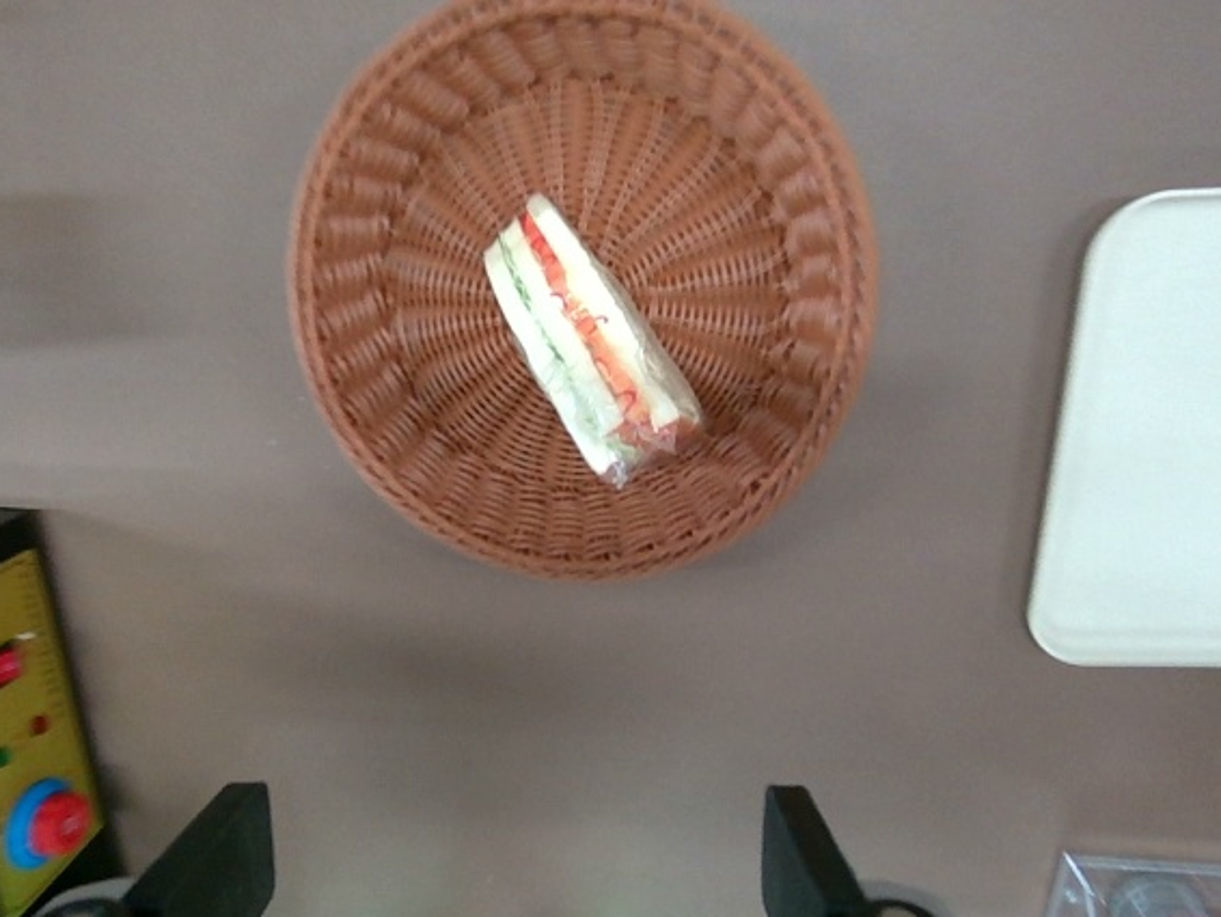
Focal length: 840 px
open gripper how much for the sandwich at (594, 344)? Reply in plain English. 2.3in or so.
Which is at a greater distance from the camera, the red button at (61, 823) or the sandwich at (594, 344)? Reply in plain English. The more distant is the red button.
